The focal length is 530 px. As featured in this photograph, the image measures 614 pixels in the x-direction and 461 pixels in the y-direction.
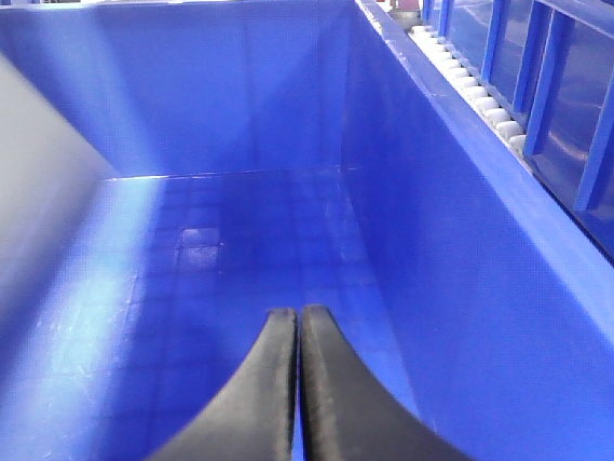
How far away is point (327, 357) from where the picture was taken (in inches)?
3.67

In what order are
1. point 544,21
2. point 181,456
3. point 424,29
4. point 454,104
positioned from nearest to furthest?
point 181,456
point 454,104
point 544,21
point 424,29

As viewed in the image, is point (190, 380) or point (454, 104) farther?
point (190, 380)

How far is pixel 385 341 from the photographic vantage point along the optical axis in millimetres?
370

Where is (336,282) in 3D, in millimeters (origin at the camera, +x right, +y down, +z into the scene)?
(23, 40, 419)

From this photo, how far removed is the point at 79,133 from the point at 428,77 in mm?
357

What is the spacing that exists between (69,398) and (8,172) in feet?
0.73

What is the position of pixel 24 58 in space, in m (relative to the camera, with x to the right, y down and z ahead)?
(-0.252, -0.153, 0.469)

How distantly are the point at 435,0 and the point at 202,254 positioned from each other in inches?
23.54

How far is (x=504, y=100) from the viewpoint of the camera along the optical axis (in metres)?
0.62

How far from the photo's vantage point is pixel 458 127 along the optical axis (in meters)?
0.26

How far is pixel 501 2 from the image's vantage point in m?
0.61

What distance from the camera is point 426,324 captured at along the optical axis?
0.998 feet

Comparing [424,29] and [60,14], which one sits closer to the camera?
[60,14]

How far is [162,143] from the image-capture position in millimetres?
530

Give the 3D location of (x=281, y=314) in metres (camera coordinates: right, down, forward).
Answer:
(-0.006, 0.018, 0.114)

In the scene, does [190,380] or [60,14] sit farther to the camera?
[60,14]

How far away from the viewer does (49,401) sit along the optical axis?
13.04 inches

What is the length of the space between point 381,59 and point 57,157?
12.91 inches

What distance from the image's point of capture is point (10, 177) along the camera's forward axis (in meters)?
0.45

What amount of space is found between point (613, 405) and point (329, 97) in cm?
41.1

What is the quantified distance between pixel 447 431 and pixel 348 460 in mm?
240

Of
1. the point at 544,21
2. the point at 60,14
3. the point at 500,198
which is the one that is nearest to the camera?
the point at 500,198
